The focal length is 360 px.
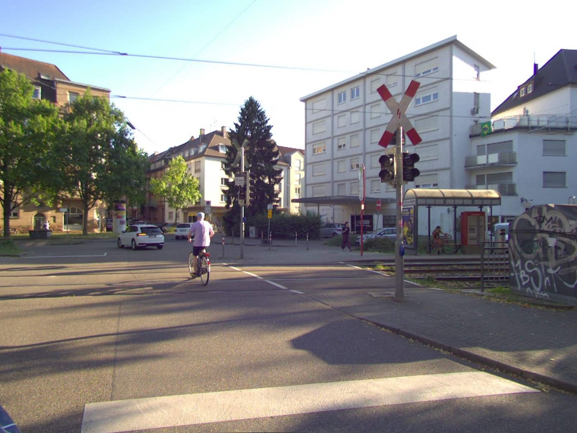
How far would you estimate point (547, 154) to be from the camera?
3584 centimetres

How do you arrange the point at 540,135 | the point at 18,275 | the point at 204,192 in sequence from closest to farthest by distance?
the point at 18,275, the point at 540,135, the point at 204,192

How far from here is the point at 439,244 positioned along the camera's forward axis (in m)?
16.8

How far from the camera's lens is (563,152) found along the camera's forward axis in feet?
118

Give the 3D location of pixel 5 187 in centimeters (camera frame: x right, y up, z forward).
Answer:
(-2765, 272, 3337)

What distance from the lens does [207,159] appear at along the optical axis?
193 feet

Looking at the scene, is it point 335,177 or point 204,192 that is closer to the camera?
point 335,177

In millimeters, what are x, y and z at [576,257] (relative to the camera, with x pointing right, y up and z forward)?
(4932, -683, 6532)

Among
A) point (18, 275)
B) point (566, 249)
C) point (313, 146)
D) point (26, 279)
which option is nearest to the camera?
point (566, 249)

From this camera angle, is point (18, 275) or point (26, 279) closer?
point (26, 279)

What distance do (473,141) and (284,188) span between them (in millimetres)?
36812

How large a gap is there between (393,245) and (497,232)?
4.84 m

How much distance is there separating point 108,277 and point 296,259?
7.29 m

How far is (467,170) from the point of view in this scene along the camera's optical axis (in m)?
38.2

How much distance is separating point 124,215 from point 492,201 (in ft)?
123

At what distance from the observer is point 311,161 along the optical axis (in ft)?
169

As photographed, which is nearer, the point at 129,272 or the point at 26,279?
the point at 26,279

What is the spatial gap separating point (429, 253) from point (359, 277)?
8.95 metres

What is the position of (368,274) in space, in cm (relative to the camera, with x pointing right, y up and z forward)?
(233, -164, 1071)

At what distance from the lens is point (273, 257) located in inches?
608

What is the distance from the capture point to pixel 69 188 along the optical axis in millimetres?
37600

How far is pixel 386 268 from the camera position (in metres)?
13.5

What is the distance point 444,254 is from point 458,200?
2.43 metres
